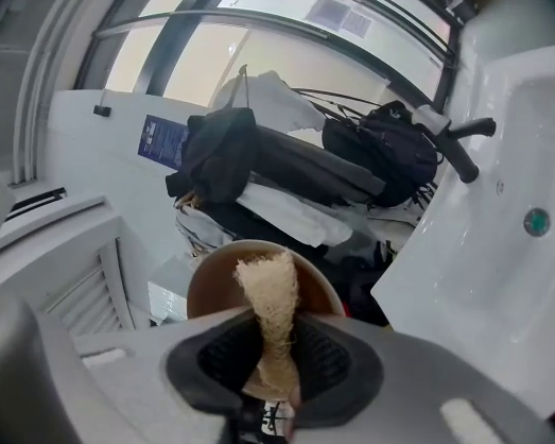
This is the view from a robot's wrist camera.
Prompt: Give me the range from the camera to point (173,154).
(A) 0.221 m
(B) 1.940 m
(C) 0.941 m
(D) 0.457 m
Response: (C) 0.941 m

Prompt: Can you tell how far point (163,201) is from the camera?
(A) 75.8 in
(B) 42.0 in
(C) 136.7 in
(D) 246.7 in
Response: (B) 42.0 in

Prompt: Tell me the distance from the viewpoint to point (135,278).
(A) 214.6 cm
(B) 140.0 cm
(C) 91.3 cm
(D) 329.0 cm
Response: (B) 140.0 cm

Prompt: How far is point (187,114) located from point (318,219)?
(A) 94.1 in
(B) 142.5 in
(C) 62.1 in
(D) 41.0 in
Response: (D) 41.0 in

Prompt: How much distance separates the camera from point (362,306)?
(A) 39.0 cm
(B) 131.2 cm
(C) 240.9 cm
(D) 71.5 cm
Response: (D) 71.5 cm

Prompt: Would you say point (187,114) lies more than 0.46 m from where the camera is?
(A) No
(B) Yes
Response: (B) Yes

